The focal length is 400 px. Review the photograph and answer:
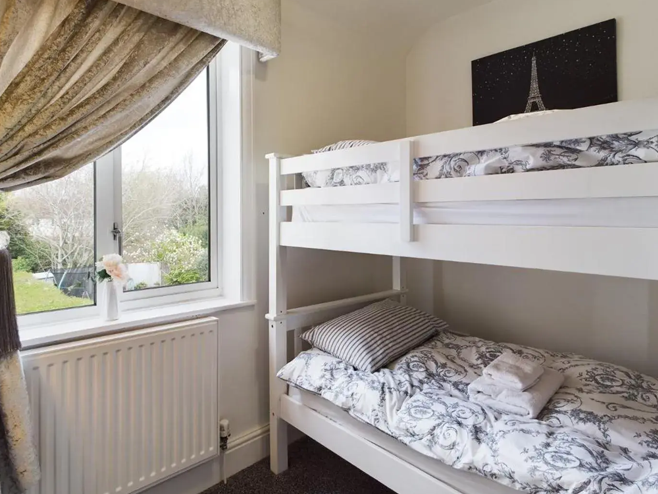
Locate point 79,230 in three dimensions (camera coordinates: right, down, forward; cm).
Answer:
(-103, -7, 173)

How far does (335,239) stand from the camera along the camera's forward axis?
5.32 feet

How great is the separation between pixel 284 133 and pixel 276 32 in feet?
1.63

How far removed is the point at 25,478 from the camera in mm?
1334

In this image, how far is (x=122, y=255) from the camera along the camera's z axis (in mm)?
1838

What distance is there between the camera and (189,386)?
1.79 metres

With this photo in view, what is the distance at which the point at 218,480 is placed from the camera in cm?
197

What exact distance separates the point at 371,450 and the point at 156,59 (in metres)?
1.70

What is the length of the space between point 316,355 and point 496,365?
78 centimetres

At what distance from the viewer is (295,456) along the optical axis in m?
2.16

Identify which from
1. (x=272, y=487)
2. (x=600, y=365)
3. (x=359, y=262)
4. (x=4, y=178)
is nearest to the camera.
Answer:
(x=4, y=178)

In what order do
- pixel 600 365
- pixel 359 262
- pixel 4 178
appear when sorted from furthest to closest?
1. pixel 359 262
2. pixel 600 365
3. pixel 4 178

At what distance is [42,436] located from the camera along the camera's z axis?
1444 millimetres

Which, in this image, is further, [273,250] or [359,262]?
[359,262]

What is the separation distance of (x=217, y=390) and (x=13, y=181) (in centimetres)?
114

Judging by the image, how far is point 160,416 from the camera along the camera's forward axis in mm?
1714

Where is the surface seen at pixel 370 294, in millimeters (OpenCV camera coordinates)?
(269, 292, 2521)

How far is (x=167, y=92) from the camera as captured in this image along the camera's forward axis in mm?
1660

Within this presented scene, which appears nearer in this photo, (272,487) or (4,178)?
(4,178)

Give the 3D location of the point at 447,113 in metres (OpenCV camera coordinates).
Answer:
(0.77, -0.85, 2.50)

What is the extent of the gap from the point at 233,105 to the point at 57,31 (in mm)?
757

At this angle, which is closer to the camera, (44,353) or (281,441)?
(44,353)

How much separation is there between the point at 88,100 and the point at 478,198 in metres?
1.38
